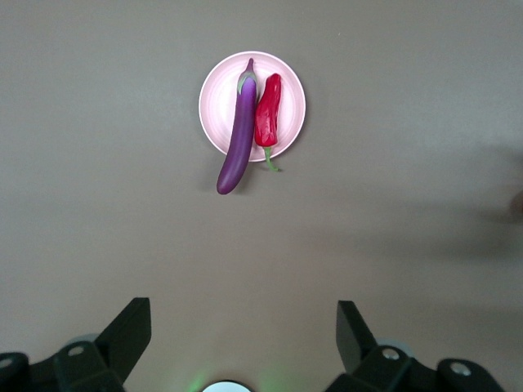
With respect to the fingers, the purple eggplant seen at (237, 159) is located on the left.
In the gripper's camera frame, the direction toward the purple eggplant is up.
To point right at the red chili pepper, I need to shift 0.013m to the right and 0.163m up.
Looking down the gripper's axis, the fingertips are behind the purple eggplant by 0.402m.
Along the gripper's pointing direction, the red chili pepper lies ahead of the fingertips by 0.417m.
